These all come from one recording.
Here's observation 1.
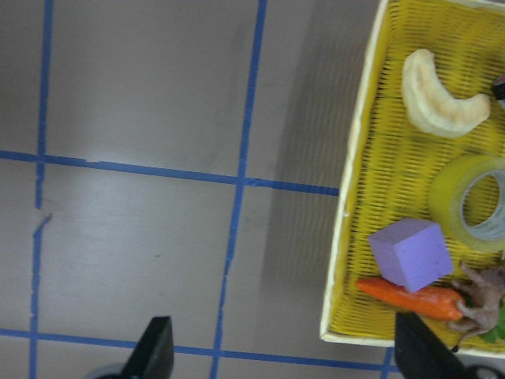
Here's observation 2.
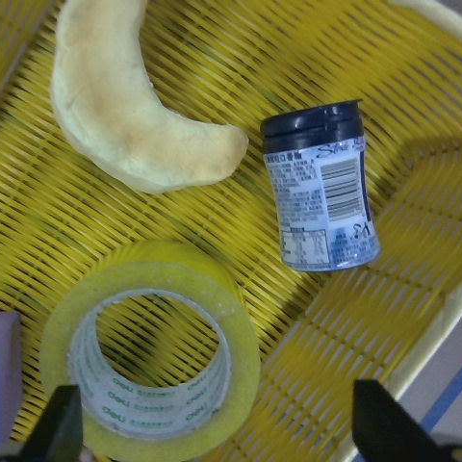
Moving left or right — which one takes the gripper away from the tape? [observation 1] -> left
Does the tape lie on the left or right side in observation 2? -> left
